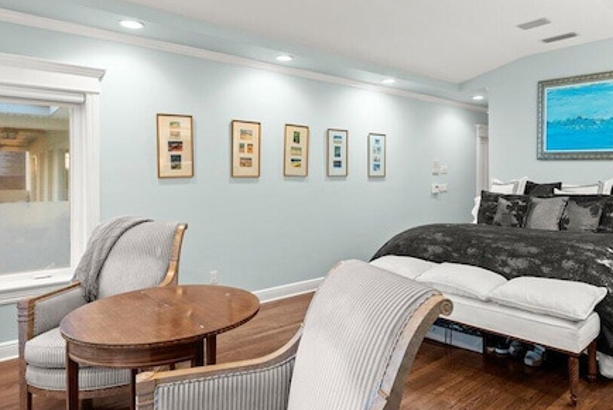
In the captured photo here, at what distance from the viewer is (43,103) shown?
3352mm

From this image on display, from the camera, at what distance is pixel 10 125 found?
3294 millimetres

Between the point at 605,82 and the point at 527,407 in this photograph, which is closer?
the point at 527,407

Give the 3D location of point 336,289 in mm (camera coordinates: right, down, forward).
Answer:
(100, 263, 1434)

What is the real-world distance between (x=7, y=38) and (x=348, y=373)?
3.27 metres

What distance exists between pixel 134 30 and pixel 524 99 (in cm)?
432

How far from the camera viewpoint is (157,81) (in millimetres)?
3760

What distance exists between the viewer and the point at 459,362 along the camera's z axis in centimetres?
307

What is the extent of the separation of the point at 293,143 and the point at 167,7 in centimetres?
182

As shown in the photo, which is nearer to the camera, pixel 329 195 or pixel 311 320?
pixel 311 320

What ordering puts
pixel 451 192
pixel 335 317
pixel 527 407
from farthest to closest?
pixel 451 192
pixel 527 407
pixel 335 317

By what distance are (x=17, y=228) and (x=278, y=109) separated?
2.42 m

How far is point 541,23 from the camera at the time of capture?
12.7 feet

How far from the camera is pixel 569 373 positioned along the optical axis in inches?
98.1

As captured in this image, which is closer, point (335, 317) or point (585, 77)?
point (335, 317)

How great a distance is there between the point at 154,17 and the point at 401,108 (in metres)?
3.41

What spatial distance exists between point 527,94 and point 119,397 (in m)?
5.05

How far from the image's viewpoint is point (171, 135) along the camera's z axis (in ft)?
12.7

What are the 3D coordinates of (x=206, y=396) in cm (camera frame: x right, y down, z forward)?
(-30, 58, 144)

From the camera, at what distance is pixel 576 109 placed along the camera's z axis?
4.67 m

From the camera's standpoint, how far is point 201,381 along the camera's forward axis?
56.6 inches

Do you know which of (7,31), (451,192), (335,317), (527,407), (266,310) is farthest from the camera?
(451,192)

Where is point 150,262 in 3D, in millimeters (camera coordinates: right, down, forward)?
(-881, 317, 2642)
